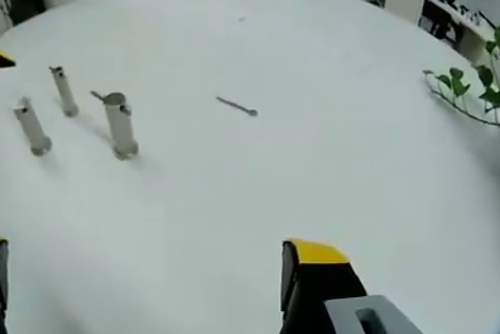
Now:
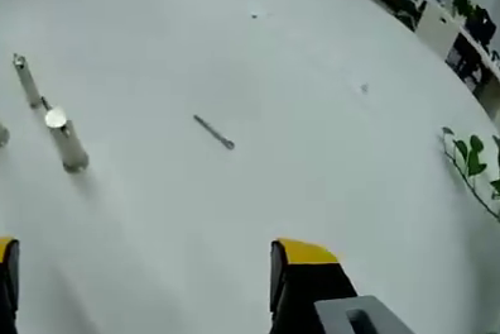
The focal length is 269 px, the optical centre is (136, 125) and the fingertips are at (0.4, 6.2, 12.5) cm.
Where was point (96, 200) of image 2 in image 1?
[153, 176]
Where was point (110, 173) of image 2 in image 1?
[158, 153]
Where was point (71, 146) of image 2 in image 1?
[125, 130]
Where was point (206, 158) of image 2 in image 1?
[236, 125]
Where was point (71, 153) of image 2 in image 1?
[124, 136]
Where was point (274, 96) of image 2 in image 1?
[275, 73]
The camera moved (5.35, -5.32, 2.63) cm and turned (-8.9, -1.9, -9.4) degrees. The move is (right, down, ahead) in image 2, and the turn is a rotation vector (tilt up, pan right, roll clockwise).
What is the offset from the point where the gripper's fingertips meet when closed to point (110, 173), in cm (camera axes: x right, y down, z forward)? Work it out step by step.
Same point in image 1: (158, 153)
Lens distortion: small
Corrected for the turn = (158, 153) rotated by (8.9, 1.9, 9.4) degrees = (165, 115)
Parallax in y = 115 - 173 = -58 px
Pixels from centre = 115 - 125 = -10 px
Depth = (focal length × move down - pixels from centre × move ahead) / parallax = (269 × (-5.32) - (-10) × 2.63) / (-58) = (-1431.08 - (-26.3)) / (-58) = -1404.78 / (-58) = 24.2 cm
Right of the camera = (x - centre x) × depth / focal length = (110 - 136) × 24.2 / 269 = -2.3 cm
Down from the camera = (y - centre y) × depth / focal length = (173 - 125) × 24.2 / 269 = 4.3 cm
Offset = (right, down, depth) - fingertips = (-2.3, 4.3, 24.2) - (0.4, 6.2, 12.5) = (-2.7, -1.9, 11.7) cm
Between the fingers? no
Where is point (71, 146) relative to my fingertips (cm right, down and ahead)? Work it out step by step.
Same point in image 1: (125, 130)
Lens distortion: small
Corrected for the turn = (125, 130) rotated by (8.9, 1.9, 9.4) degrees = (137, 87)
Parallax in x = 137 - 71 = 66 px
Pixels from centre = 137 - 136 = 1 px
Depth = (focal length × move right - pixels from centre × move ahead) / parallax = (269 × 5.35 - 1 × 2.63) / 66 = (1439.15 - 2.63) / 66 = 1436.52 / 66 = 21.8 cm
Right of the camera = (x - centre x) × depth / focal length = (71 - 136) × 21.8 / 269 = -5.3 cm
Down from the camera = (y - centre y) × depth / focal length = (146 - 125) × 21.8 / 269 = 1.7 cm
Offset = (right, down, depth) - fingertips = (-5.3, 1.7, 21.8) - (0.4, 6.2, 12.5) = (-5.7, -4.5, 9.3) cm
Between the fingers? no
